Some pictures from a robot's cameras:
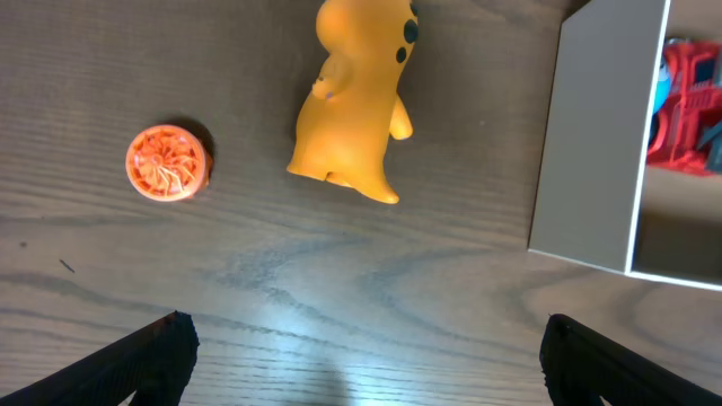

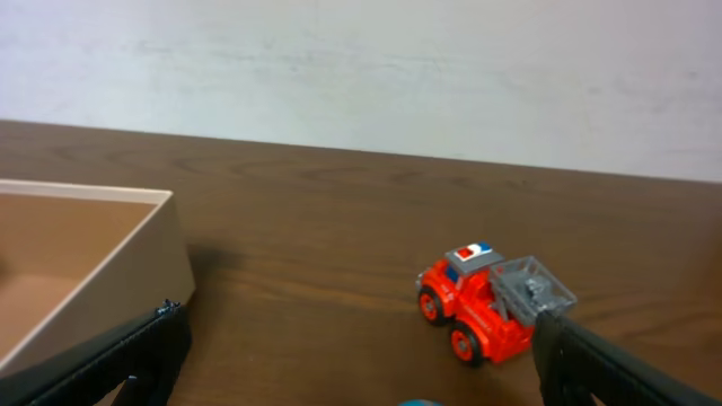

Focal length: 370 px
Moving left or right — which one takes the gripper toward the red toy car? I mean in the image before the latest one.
Right.
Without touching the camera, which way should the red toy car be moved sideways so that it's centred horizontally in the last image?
Left.
